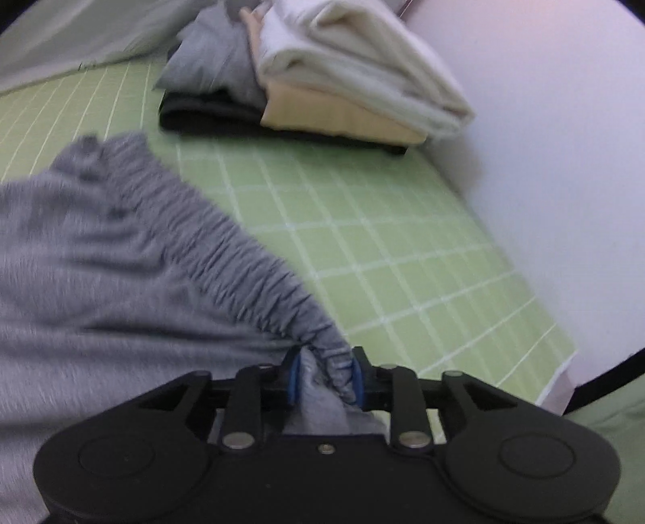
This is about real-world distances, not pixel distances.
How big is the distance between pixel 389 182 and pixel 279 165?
0.129m

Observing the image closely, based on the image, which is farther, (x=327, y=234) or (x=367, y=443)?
(x=327, y=234)

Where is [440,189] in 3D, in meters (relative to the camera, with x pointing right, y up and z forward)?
(0.149, 0.118, 0.370)

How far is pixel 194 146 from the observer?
23.5 cm

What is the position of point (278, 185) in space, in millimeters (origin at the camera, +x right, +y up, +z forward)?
(-43, 79, 245)

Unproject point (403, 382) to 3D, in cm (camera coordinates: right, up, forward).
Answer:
(2.2, -3.1, 8.3)

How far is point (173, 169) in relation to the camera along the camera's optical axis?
0.210 meters

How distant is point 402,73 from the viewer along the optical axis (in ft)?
0.688

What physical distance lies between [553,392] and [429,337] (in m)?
0.186

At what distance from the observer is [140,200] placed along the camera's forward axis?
153mm

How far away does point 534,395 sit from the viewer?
0.721 ft

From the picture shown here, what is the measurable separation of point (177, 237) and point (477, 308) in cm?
25.0

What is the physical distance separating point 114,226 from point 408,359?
0.653 ft

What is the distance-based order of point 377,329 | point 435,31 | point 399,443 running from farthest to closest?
1. point 435,31
2. point 377,329
3. point 399,443

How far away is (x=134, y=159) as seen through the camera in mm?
169

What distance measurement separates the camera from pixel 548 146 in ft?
0.882

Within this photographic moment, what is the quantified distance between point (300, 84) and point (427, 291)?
19.9cm

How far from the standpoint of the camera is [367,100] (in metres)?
0.220

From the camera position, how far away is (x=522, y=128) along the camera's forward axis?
292 mm

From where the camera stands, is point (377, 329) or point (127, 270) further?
point (377, 329)

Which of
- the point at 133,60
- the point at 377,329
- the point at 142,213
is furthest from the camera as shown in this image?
the point at 133,60

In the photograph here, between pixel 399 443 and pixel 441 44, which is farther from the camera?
pixel 441 44

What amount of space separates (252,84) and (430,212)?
0.232 meters
